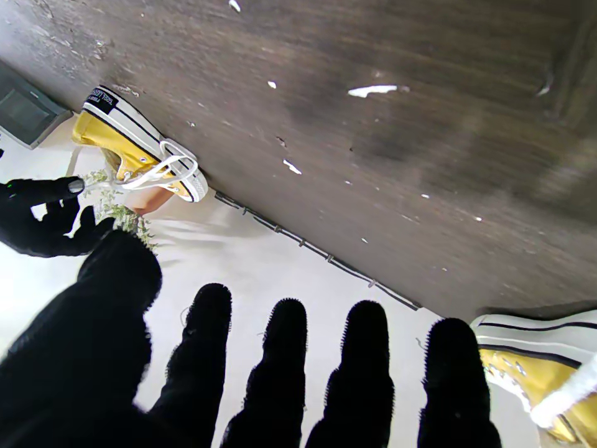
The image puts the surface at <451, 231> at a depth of 20.2 cm.
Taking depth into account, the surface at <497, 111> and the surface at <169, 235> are 55.3 cm apart.
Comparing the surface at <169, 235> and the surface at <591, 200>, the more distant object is the surface at <169, 235>.
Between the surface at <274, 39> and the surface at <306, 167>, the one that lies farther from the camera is the surface at <306, 167>.
